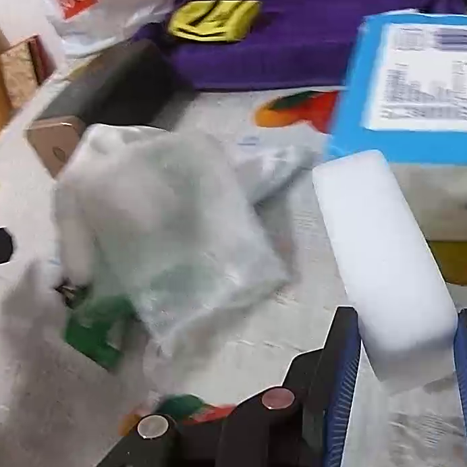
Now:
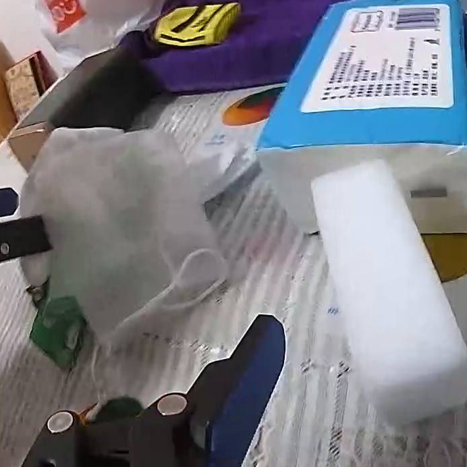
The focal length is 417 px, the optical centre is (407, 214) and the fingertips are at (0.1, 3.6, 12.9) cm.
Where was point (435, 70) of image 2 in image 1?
out of view
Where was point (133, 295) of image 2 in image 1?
[188, 295]
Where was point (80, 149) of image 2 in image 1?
[124, 147]
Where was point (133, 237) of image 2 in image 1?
[187, 237]
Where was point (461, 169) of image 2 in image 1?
out of view
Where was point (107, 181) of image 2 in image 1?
[155, 180]
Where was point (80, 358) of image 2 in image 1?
[127, 357]
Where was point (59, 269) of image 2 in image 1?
[107, 268]
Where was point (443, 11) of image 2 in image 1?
out of view
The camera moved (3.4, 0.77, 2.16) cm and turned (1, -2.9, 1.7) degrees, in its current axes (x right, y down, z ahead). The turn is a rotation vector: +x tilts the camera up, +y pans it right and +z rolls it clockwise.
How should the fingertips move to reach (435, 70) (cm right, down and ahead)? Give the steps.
Same point in image 1: out of view, so can't triangulate
Depth by eye ≈ 18.1 cm
Right of the camera ≈ 1.3 cm
Down from the camera ≈ -6.5 cm
Offset = (right, down, depth) − fingertips = (1.3, -6.5, 18.1) − (0.1, 3.6, 12.9) = (1.2, -10.1, 5.2) cm
Between the fingers? no
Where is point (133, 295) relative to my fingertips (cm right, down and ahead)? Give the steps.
Same point in image 1: (188, 295)
Lens distortion: too large to triangulate
Depth by eye ≈ 17.1 cm
Right of the camera ≈ -13.6 cm
Down from the camera ≈ 4.0 cm
Offset = (right, down, depth) − fingertips = (-13.6, 4.0, 17.1) − (0.1, 3.6, 12.9) = (-13.7, 0.4, 4.2) cm
Between the fingers? no
